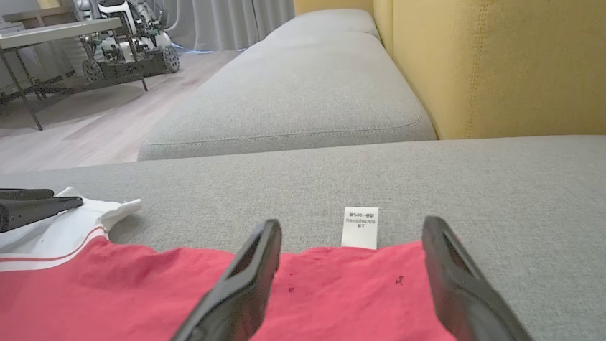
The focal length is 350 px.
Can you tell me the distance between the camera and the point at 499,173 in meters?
0.334

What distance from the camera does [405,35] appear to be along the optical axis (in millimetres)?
1061

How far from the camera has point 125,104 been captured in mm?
2313

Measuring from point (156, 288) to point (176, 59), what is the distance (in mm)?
3169

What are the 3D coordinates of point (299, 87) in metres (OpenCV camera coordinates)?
(-0.006, -0.167, 0.749)

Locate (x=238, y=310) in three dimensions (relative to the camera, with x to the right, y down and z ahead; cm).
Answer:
(-1.4, 3.1, 7.8)

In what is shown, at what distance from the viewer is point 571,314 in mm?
184

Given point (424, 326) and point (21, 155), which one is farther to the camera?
point (21, 155)

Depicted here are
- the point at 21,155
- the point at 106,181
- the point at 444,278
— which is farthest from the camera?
the point at 21,155

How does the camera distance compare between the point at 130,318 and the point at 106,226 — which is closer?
the point at 130,318

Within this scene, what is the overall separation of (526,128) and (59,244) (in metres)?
0.602

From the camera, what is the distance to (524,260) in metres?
0.224

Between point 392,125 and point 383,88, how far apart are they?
0.517ft

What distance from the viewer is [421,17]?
80.8 centimetres

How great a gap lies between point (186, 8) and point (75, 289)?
13.040ft

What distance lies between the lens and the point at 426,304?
200 mm

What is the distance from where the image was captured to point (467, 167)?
1.159 feet

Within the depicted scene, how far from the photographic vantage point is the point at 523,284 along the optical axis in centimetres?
20.7

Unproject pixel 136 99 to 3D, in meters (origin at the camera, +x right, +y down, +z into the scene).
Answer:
(-1.027, -0.436, 2.383)

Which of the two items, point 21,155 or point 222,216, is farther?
point 21,155

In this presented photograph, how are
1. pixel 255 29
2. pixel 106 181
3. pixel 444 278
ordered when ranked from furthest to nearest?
1. pixel 255 29
2. pixel 106 181
3. pixel 444 278

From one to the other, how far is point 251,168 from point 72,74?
3606mm

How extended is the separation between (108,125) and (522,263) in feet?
6.899
